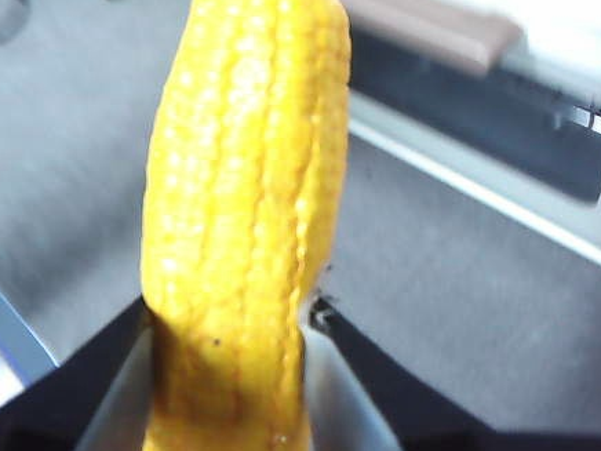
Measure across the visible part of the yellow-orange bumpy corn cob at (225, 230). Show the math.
Physical size ≈ 3.6 cm
Edges: (142, 220), (331, 243)
Size in the image = √((331 − 142)² + (243 − 220)²) = 190 px
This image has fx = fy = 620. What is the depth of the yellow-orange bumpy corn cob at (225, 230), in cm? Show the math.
Distance = focal length × physical size ÷ size in the image = 620 × 3.6 ÷ 190 = 11.7 cm
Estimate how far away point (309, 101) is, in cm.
10.8
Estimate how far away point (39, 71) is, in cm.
64.5
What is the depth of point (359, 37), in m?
0.362
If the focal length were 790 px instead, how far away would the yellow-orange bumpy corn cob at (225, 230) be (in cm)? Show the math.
Distance = focal length × physical size ÷ size in the image = 790 × 3.6 ÷ 190 = 15.0 cm
